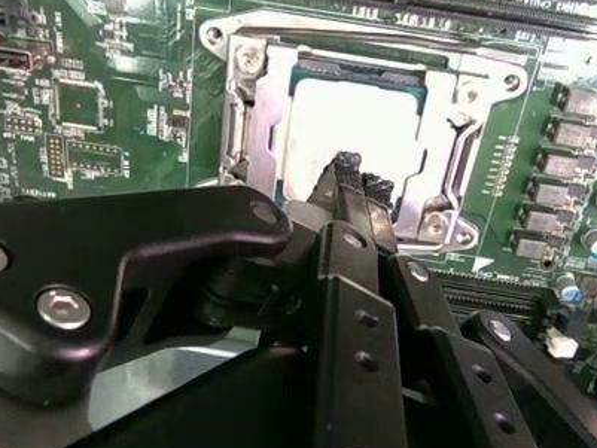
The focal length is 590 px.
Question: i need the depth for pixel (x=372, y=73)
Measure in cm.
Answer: 18.4

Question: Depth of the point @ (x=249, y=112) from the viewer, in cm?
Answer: 19.2

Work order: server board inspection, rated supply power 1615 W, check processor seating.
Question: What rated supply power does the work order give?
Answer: 1615 W

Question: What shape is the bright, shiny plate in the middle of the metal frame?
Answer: It is roughly rectangular, though its lower part is partly hidden.

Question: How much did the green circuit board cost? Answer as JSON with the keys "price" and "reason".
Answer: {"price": null, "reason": "The photo does not show what the board cost."}

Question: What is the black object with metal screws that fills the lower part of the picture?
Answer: It looks like the robot's or hand-held gripper, with its black jointed fingers.

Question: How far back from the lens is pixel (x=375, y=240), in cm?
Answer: 13.3

